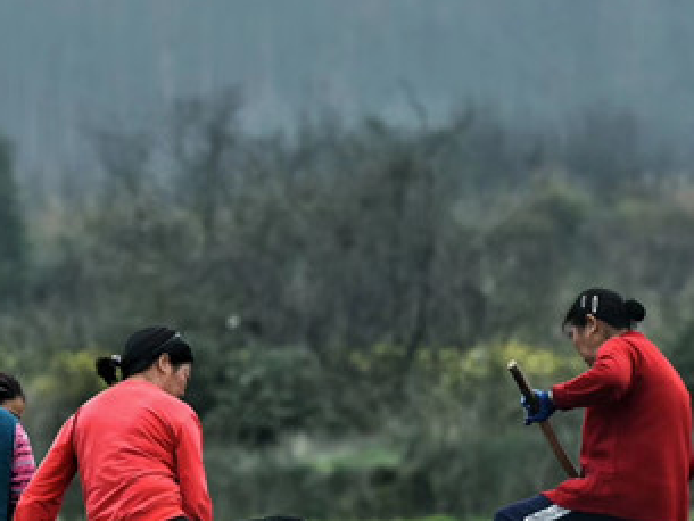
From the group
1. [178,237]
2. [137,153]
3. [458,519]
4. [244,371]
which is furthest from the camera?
[137,153]

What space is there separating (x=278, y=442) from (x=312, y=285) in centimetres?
720

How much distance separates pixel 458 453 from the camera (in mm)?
38628

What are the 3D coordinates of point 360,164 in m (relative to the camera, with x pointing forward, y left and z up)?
(56.68, -0.19, 1.35)

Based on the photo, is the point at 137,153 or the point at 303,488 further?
the point at 137,153

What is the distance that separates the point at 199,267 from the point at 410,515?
16.1 meters

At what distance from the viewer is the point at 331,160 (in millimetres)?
61165

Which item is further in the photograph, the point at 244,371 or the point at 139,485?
the point at 244,371

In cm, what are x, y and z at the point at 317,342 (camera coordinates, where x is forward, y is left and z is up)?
(5134, 38, -105)

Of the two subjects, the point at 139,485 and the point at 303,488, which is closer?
the point at 139,485

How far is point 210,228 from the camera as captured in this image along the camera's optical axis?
5564 cm

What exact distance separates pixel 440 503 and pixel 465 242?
646 inches

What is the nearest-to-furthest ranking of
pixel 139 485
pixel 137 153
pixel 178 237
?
pixel 139 485 → pixel 178 237 → pixel 137 153

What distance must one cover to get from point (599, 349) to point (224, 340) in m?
32.5

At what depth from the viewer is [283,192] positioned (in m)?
56.6

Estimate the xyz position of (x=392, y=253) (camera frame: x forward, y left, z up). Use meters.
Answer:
(53.36, -0.61, 0.09)

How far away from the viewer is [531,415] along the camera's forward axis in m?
15.6

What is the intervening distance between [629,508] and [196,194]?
4647 cm

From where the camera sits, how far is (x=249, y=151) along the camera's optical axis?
2374 inches

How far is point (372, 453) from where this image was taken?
138 feet

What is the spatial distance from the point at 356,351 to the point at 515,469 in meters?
12.8

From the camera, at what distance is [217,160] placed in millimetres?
68181

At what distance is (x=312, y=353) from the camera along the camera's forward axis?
1926 inches
